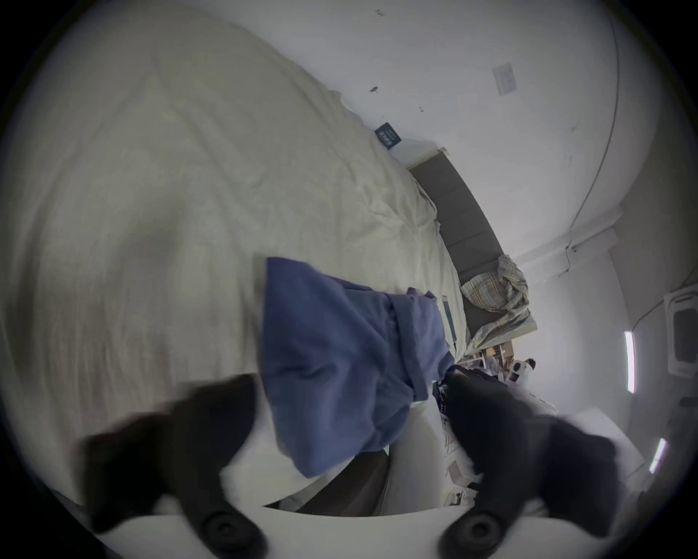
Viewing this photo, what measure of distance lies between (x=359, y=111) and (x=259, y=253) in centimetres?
113.8

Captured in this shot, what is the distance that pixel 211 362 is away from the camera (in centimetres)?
10.7

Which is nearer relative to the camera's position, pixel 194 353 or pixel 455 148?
pixel 194 353

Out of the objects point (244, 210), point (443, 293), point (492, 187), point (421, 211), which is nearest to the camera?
point (244, 210)

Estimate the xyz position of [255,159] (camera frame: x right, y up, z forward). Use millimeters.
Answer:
(-102, 131, 186)

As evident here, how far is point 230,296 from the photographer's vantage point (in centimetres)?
13.3

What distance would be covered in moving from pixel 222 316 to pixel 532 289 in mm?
5463

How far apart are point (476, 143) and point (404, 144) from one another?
570mm

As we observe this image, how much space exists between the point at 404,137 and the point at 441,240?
715 millimetres

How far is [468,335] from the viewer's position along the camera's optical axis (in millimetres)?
784

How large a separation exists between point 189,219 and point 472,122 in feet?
5.161

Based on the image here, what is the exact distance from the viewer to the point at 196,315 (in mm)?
108

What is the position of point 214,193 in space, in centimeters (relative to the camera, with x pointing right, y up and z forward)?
(-11.2, 7.2, 13.9)

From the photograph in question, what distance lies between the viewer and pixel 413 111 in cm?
89.2

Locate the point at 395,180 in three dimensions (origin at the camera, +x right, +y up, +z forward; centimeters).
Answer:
(17.3, 37.5, 71.0)

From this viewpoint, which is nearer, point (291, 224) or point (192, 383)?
point (192, 383)

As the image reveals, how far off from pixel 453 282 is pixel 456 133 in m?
1.041

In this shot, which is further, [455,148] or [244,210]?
[455,148]

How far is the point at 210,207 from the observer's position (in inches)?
5.26

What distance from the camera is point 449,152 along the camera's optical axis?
3.890 feet

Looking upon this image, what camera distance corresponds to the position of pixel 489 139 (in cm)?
104.7

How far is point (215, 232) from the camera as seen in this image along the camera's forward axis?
0.439 ft

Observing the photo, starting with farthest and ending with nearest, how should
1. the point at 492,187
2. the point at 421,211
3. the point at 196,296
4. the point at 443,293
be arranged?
1. the point at 492,187
2. the point at 421,211
3. the point at 443,293
4. the point at 196,296
